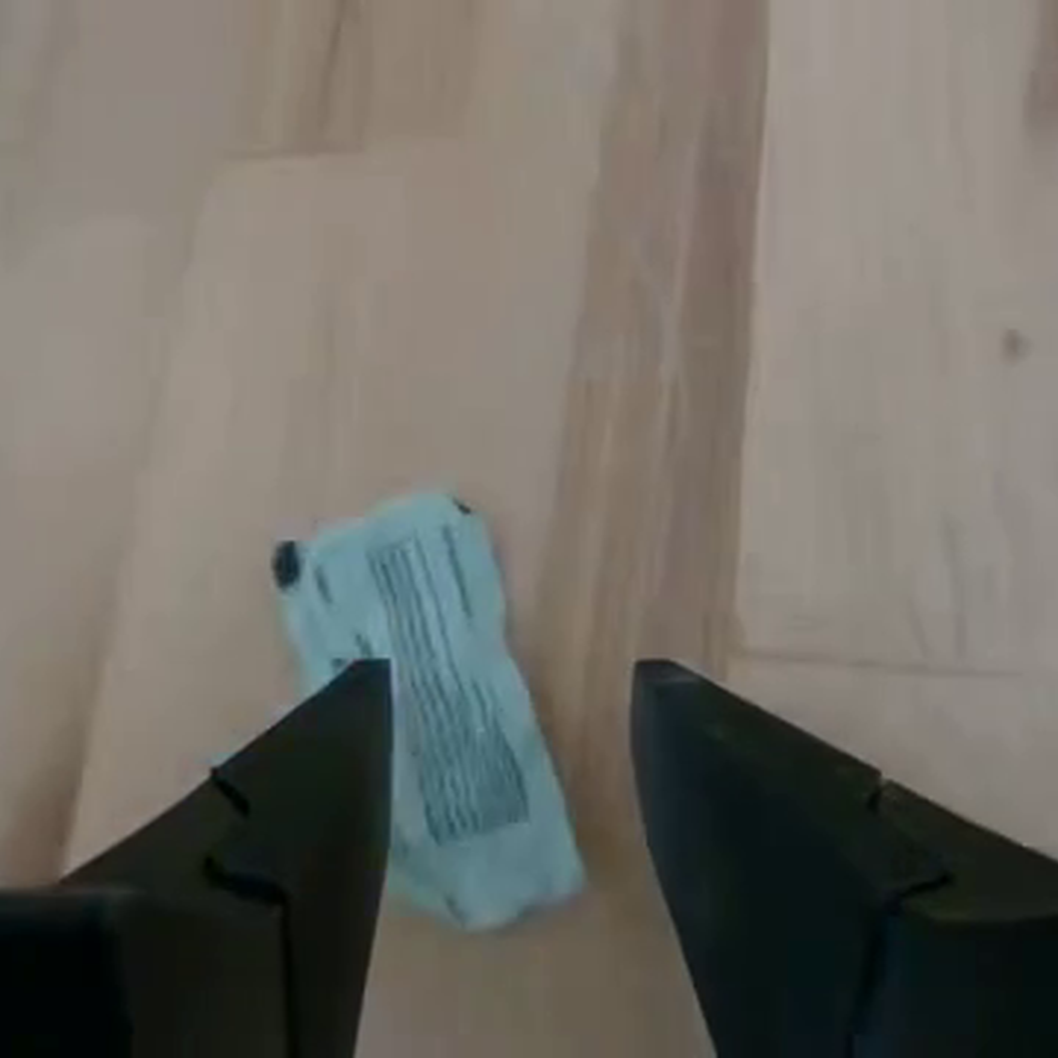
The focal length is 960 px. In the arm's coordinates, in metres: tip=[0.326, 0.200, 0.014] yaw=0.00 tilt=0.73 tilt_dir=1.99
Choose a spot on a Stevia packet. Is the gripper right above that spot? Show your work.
Stevia packet: pixel (433, 697)
Spot straight below the gripper: (541, 713)
Gap right in the picture ≈ -0.015 m
Gap up in the picture ≈ 0.003 m
Picture right, in the arm's axes = (cos(yaw), sin(yaw)) = (cos(0.00), sin(0.00)) = (1.000, 0.000)
Picture up, in the arm's axes = (-sin(yaw), cos(yaw)) = (0.000, 1.000)
Move = gap right × picture right + gap up × picture up = -0.015 × (1.000, 0.000) + 0.003 × (0.000, 1.000) = (-0.015, 0.003) m
New position = tip + move = (0.326, 0.200) + (-0.015, 0.003) = (0.311, 0.203) m
Distance to move = √((-0.015)² + 0.003²) = 0.015 m
Lined up (within 0.02 m)? 0.015 < 0.02, so yes
